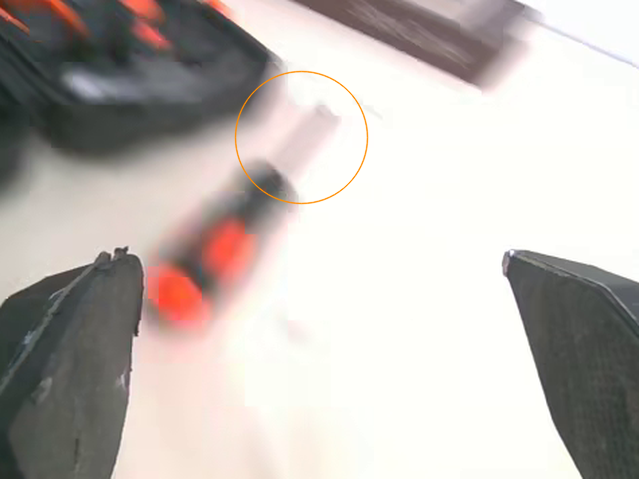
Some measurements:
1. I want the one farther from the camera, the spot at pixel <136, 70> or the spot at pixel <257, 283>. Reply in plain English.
Looking at the spot at pixel <136, 70> and the spot at pixel <257, 283>, the one further back is the spot at pixel <136, 70>.
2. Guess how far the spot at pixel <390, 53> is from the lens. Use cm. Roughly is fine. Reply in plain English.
The distance from the camera to the spot at pixel <390, 53> comes out to 43 cm.
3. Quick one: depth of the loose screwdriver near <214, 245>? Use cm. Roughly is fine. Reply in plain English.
The loose screwdriver near <214, 245> has a depth from the camera of 21 cm.
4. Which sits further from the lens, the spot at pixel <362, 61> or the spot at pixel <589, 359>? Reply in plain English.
Between the spot at pixel <589, 359> and the spot at pixel <362, 61>, the greater distance from the camera belongs to the spot at pixel <362, 61>.
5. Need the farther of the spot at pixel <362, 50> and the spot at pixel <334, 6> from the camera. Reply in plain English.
Of the spot at pixel <362, 50> and the spot at pixel <334, 6>, the one sitting further away is the spot at pixel <334, 6>.
